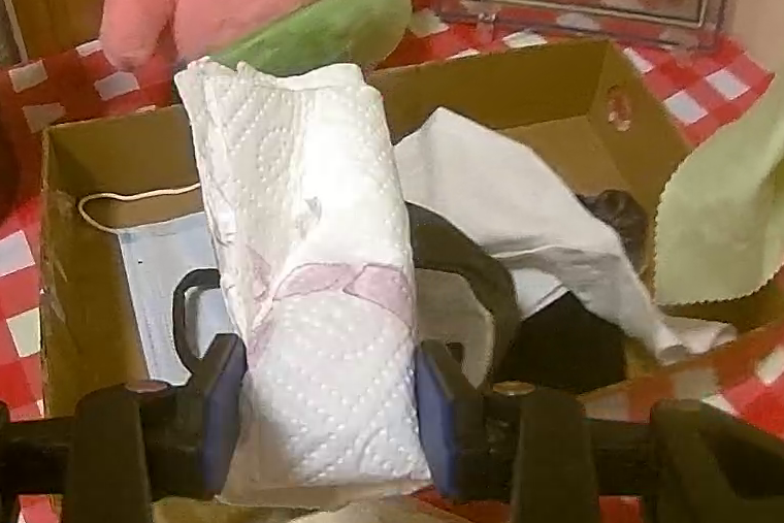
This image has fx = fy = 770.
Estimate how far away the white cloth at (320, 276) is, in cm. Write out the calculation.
True size ≈ 4.0 cm
Opposite edges: (222, 287), (411, 267)
Apparent size = √((411 - 222)² + (287 - 267)²) = 190 px
Depth = focal length · true size / apparent size = 770 · 4.0 / 190 = 16.2 cm
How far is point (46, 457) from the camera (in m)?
0.089
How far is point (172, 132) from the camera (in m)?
0.413
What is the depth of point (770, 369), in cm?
35.5
